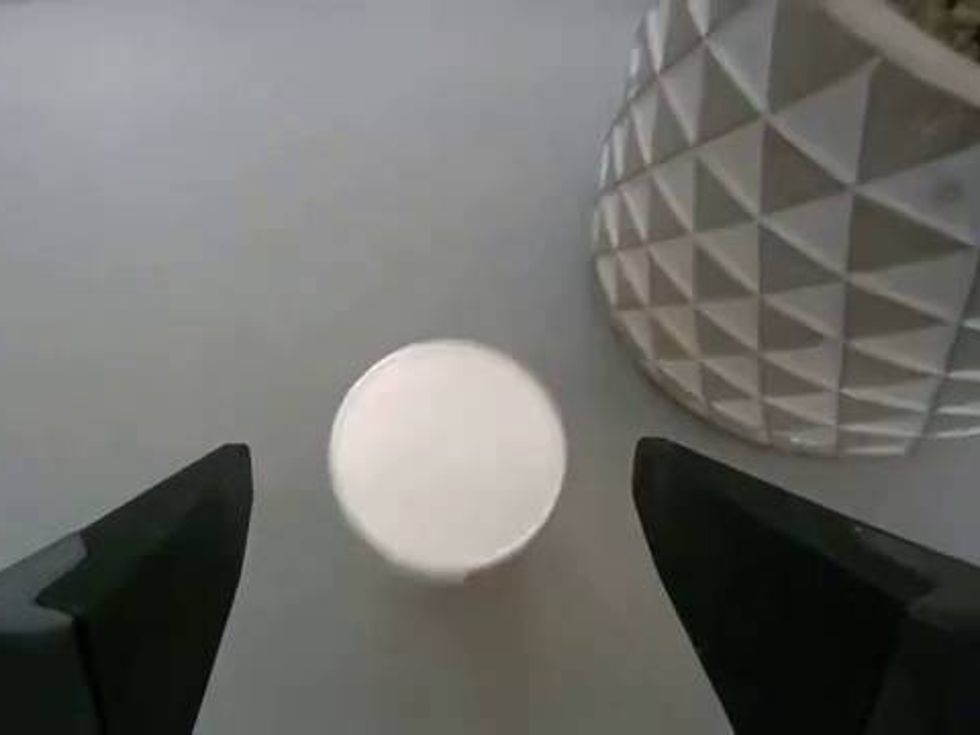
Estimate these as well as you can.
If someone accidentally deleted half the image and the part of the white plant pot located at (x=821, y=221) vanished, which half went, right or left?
right
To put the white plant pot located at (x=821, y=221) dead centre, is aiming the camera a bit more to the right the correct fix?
yes
